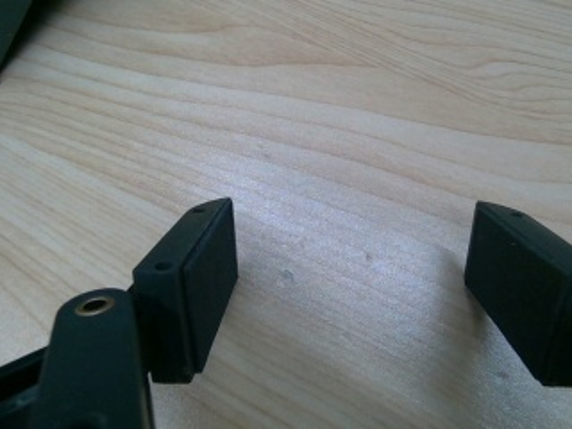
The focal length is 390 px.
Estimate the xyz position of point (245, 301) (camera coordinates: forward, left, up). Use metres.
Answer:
(0.106, 0.010, -0.023)

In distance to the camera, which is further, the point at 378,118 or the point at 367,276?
the point at 378,118

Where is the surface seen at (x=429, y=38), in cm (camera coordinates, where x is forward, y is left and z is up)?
(15.1, -5.8, 7.1)

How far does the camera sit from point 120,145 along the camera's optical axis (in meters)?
0.134

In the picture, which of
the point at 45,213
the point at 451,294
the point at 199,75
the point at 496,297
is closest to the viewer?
the point at 496,297

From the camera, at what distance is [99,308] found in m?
0.066

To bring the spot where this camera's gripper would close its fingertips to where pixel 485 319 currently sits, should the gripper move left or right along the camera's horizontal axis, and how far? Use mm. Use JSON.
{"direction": "right", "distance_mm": 34}

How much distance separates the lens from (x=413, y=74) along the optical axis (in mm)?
142

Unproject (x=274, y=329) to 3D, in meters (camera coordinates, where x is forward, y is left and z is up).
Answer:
(0.101, 0.003, -0.030)

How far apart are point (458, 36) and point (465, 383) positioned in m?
0.131

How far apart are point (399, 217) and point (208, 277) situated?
63mm

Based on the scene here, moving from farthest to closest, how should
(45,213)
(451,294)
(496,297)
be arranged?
(45,213) → (451,294) → (496,297)

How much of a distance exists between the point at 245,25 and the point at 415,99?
0.076 meters

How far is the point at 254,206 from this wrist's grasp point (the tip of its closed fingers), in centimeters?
3.1

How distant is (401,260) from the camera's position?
0.355ft

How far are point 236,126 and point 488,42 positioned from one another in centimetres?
10.6

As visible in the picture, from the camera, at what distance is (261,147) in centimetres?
13.0

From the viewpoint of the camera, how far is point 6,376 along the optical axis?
0.062 m

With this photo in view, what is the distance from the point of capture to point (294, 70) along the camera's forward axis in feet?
0.478

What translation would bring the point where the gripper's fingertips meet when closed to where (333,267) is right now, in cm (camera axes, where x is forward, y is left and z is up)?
(-0.2, 0.6, -0.8)

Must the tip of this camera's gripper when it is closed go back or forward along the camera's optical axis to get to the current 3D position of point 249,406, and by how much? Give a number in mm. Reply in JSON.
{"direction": "back", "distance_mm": 18}

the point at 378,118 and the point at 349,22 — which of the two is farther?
the point at 349,22

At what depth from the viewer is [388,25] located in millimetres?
155

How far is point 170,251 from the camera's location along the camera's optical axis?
7.1 cm

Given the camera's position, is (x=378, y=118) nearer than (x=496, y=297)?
No

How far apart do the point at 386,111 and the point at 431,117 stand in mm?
16

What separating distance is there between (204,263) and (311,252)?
4.3 centimetres
